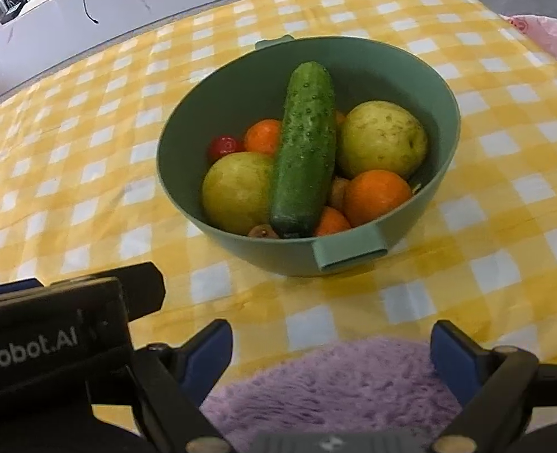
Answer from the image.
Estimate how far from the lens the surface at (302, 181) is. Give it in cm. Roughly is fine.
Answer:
Approximately 24 cm.
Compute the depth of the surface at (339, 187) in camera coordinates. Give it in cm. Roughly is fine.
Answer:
Maybe 27 cm.
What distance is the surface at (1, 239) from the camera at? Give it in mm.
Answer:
Estimated at 382 mm.
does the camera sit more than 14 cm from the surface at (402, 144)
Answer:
Yes
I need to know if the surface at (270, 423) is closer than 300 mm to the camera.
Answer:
Yes
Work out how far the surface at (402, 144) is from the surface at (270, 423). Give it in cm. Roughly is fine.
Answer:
I'd say 19 cm.
